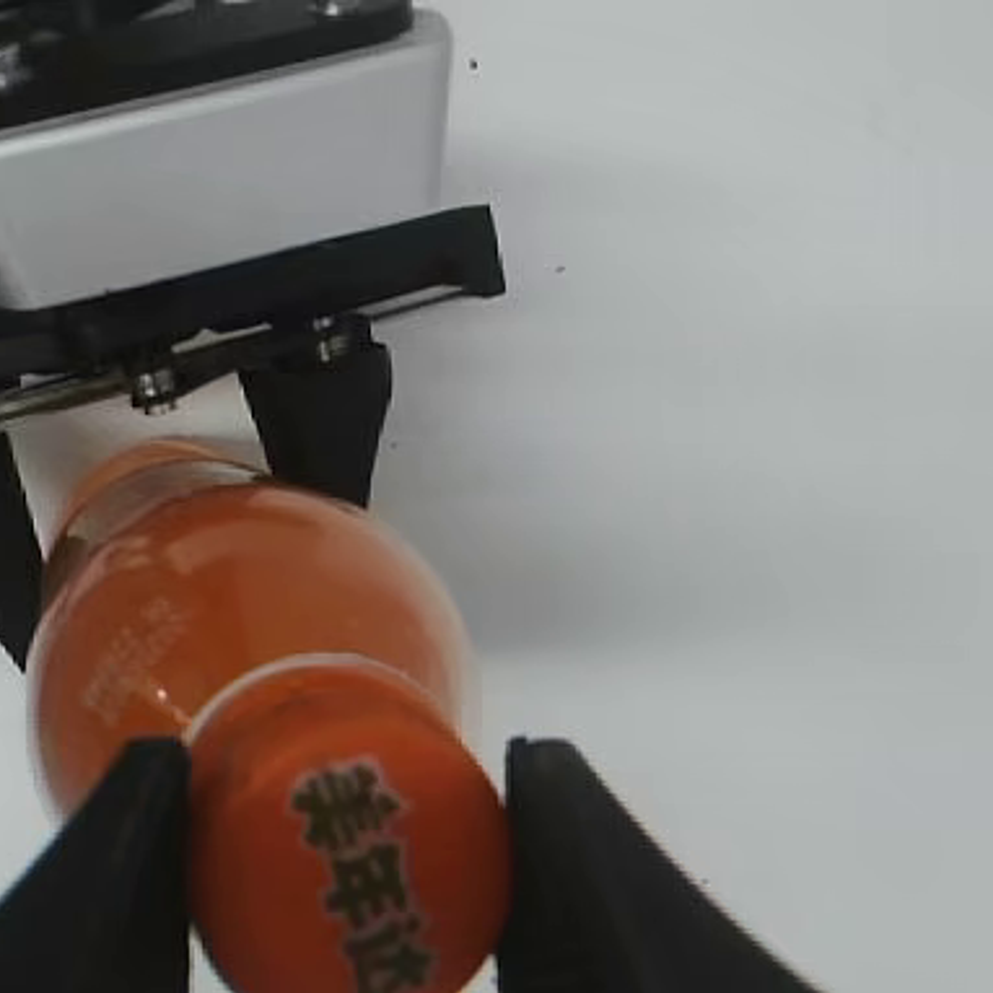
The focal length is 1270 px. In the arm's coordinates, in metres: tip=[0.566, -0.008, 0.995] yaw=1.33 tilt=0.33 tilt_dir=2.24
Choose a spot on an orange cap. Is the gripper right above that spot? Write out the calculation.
Orange cap: pixel (353, 885)
Spot straight below the gripper: (351, 840)
Gap right in the picture ≈ -0.003 m
Gap up in the picture ≈ 0.000 m
Picture right, in the arm's axes = (cos(yaw), sin(yaw)) = (cos(1.33), sin(1.33)) = (0.238, 0.971)
Picture up, in the arm's axes = (-sin(yaw), cos(yaw)) = (-0.971, 0.238)
Move = gap right × picture right + gap up × picture up = -0.003 × (0.238, 0.971) + 0.000 × (-0.971, 0.238) = (-0.001, -0.003) m
New position = tip + move = (0.566, -0.008) + (-0.001, -0.003) = (0.565, -0.011) m
Length of the move = √((-0.001)² + (-0.003)²) = 0.003 m
Lined up (within 0.02 m)? 0.003 < 0.02, so yes
